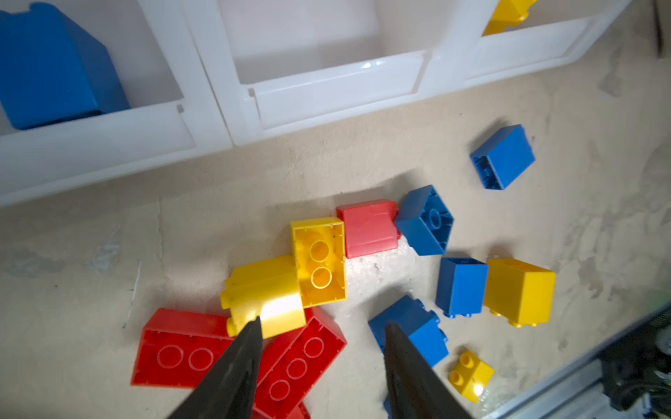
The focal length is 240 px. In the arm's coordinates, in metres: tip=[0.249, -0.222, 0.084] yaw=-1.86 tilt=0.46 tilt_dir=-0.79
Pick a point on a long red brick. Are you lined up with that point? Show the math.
Long red brick: at (301, 359)
Going straight down, the gripper lands at: (304, 290)
Error right in the image ~ 0.000 m
Error up in the image ~ -0.047 m
Image right, in the arm's axes = (cos(yaw), sin(yaw)) = (cos(-1.86), sin(-1.86)) = (-0.285, -0.958)
Image up, in the arm's axes = (-sin(yaw), cos(yaw)) = (0.958, -0.285)
Move = error right * image right + error up * image up = 0.000 * (-0.285, -0.958) + (-0.047) * (0.958, -0.285) = (-0.045, 0.013) m
New position = tip + move = (0.249, -0.222) + (-0.045, 0.013) = (0.204, -0.209) m
Distance to move = sqrt((-0.045)**2 + 0.013**2) = 0.047 m
Lined up (within 0.02 m)? 0.047 >= 0.02, so no
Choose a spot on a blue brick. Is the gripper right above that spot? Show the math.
Blue brick: at (55, 64)
Going straight down, the gripper lands at: (304, 290)
Error right in the image ~ -0.103 m
Error up in the image ~ 0.104 m
Image right, in the arm's axes = (cos(yaw), sin(yaw)) = (cos(-1.86), sin(-1.86)) = (-0.285, -0.958)
Image up, in the arm's axes = (-sin(yaw), cos(yaw)) = (0.958, -0.285)
Move = error right * image right + error up * image up = -0.103 * (-0.285, -0.958) + 0.104 * (0.958, -0.285) = (0.129, 0.069) m
New position = tip + move = (0.249, -0.222) + (0.129, 0.069) = (0.378, -0.153) m
Distance to move = sqrt(0.129**2 + 0.069**2) = 0.146 m
Lined up (within 0.02 m)? 0.146 >= 0.02, so no
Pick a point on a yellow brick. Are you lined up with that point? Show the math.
Yellow brick: at (269, 293)
Going straight down, the gripper lands at: (304, 290)
Error right in the image ~ -0.019 m
Error up in the image ~ 0.001 m
Image right, in the arm's axes = (cos(yaw), sin(yaw)) = (cos(-1.86), sin(-1.86)) = (-0.285, -0.958)
Image up, in the arm's axes = (-sin(yaw), cos(yaw)) = (0.958, -0.285)
Move = error right * image right + error up * image up = -0.019 * (-0.285, -0.958) + 0.001 * (0.958, -0.285) = (0.006, 0.018) m
New position = tip + move = (0.249, -0.222) + (0.006, 0.018) = (0.255, -0.204) m
Distance to move = sqrt(0.006**2 + 0.018**2) = 0.019 m
Lined up (within 0.02 m)? 0.019 < 0.02, so yes
